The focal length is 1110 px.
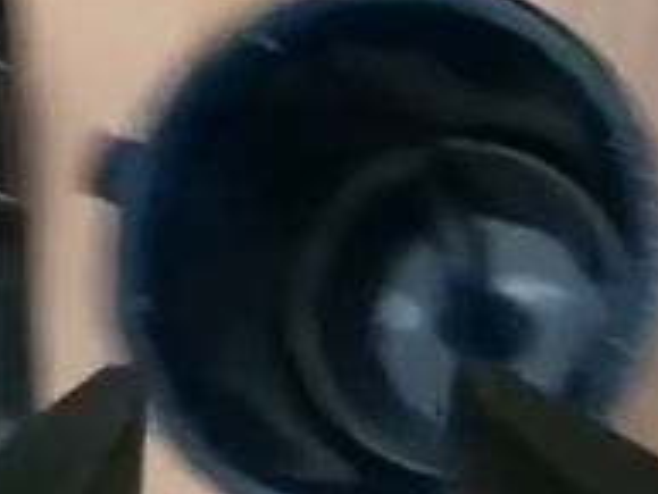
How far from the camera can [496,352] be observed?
0.874 feet

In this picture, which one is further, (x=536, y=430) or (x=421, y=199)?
(x=421, y=199)

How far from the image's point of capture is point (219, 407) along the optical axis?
218 mm

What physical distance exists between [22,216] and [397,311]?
117mm

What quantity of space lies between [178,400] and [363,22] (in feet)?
0.259

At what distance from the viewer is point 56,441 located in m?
0.084

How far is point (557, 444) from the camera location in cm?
8.9

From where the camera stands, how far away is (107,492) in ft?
0.257

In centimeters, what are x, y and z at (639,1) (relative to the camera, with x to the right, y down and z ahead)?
(7.5, -6.0, 27.6)

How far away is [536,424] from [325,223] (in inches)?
6.95

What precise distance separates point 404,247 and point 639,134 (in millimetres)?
102

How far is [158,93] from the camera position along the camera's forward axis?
312 mm

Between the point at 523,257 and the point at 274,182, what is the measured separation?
64mm

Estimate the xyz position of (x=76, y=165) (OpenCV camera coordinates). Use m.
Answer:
(-0.074, -0.024, 0.316)

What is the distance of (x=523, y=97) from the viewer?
21.7cm

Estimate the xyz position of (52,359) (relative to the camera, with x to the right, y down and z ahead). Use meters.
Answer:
(-0.079, 0.032, 0.307)

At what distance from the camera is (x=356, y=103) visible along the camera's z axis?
23.9 cm

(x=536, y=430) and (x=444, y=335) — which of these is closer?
(x=536, y=430)

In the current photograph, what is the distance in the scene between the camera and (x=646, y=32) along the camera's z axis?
0.899ft

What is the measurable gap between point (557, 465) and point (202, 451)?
11.9cm
